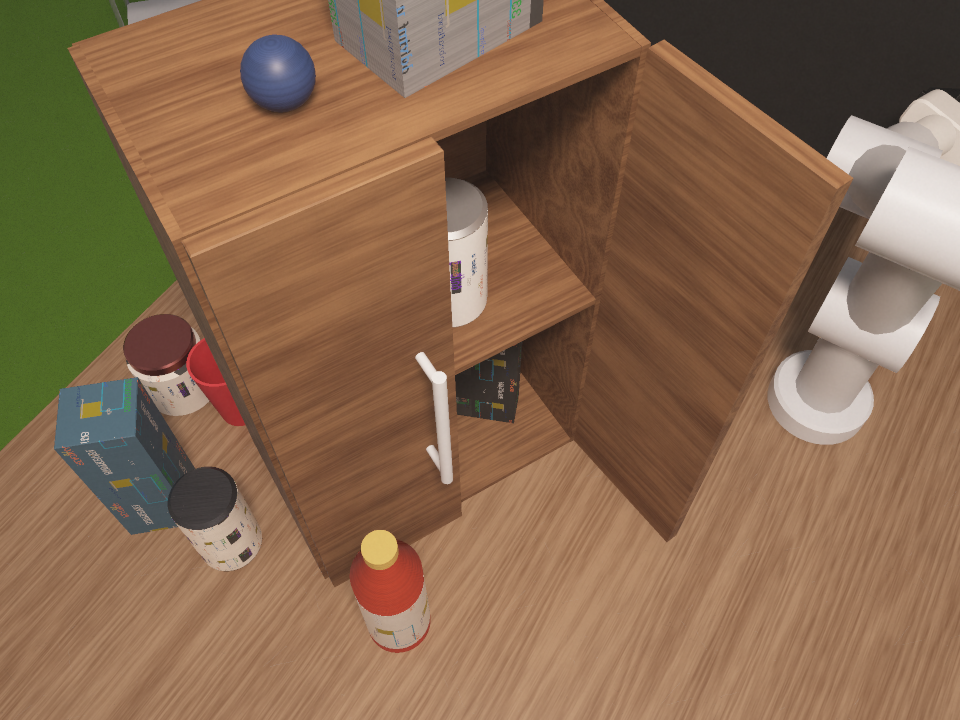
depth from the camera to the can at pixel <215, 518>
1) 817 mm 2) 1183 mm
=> 1)
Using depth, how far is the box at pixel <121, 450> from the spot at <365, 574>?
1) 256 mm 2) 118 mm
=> 1)
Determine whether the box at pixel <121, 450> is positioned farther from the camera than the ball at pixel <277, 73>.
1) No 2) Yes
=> 2)
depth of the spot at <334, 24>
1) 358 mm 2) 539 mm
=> 2)
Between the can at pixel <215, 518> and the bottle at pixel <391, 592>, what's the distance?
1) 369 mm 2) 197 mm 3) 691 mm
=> 2)
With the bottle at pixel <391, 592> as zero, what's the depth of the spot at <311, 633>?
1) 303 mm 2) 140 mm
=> 2)
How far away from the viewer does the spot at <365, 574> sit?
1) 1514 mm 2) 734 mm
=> 2)
